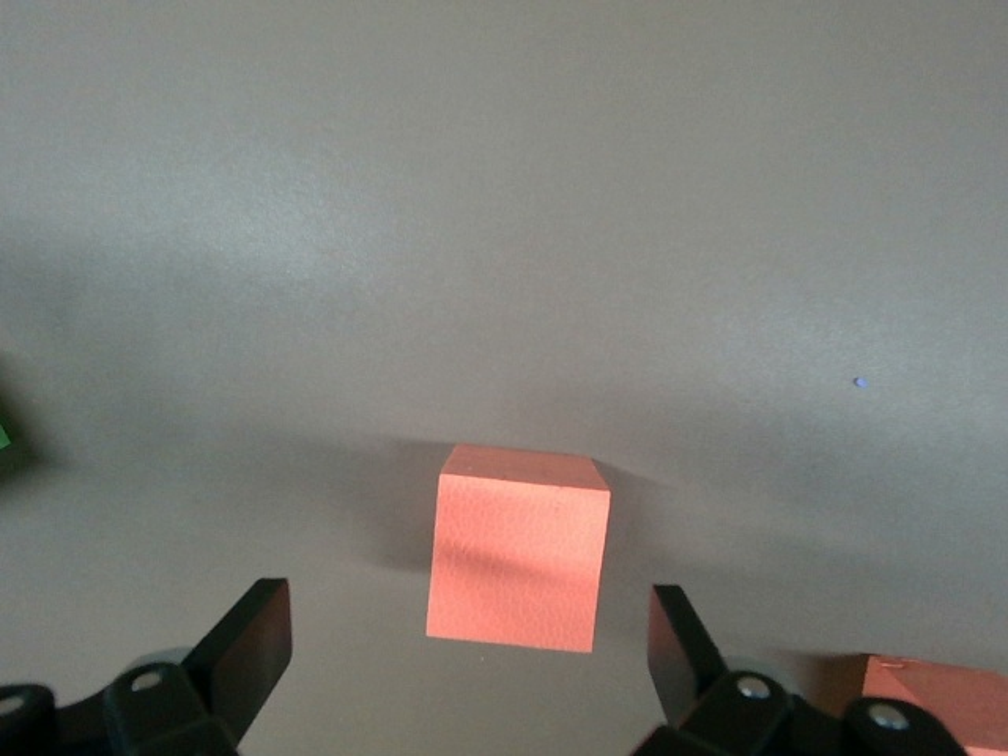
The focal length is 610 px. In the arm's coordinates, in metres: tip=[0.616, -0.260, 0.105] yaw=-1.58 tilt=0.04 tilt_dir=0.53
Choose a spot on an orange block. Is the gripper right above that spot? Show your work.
Orange block: pixel (523, 515)
Spot straight below the gripper: (482, 554)
Offset right in the picture ≈ 0.015 m
Offset up in the picture ≈ 0.013 m
Picture right, in the arm's axes = (cos(yaw), sin(yaw)) = (cos(-1.58), sin(-1.58)) = (-0.009, -1.000)
Picture up, in the arm's axes = (-sin(yaw), cos(yaw)) = (1.000, -0.009)
Move = offset right × picture right + offset up × picture up = 0.015 × (-0.009, -1.000) + 0.013 × (1.000, -0.009) = (0.013, -0.015) m
Goal = tip + move = (0.616, -0.260) + (0.013, -0.015) = (0.629, -0.275) m
Distance to move = √(0.013² + (-0.015)²) = 0.01985 m
Lined up (within 0.02 m)? 0.01985 < 0.02, so yes
